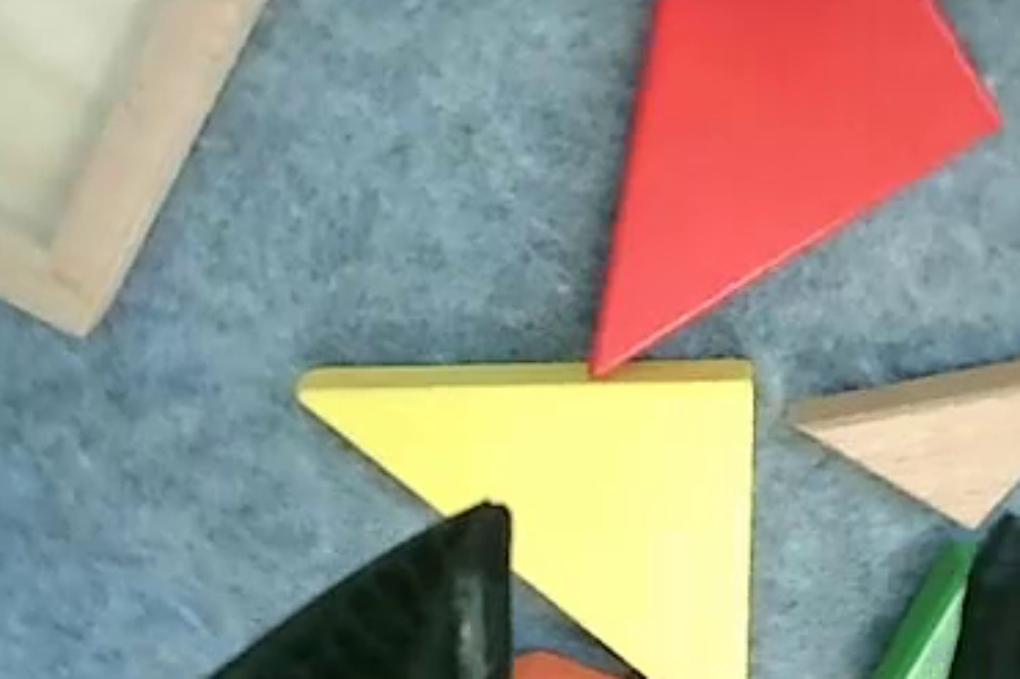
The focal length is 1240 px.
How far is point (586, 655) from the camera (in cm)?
21.3
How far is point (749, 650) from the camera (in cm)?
21.2
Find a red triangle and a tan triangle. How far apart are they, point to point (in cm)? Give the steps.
Red triangle: pixel (812, 83), depth: about 16.6 cm
Tan triangle: pixel (958, 435), depth: about 18.5 cm
Offset across the image: about 5.5 cm
Depth offset = 18.5 - 16.6 = 1.9 cm
Distance = sqrt(offset across the image^2 + depth offset^2) = sqrt(5.5^2 + 1.9^2) = 5.8 cm
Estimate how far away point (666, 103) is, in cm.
16.8
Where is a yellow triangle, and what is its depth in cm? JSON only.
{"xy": [622, 474], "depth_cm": 19.0}
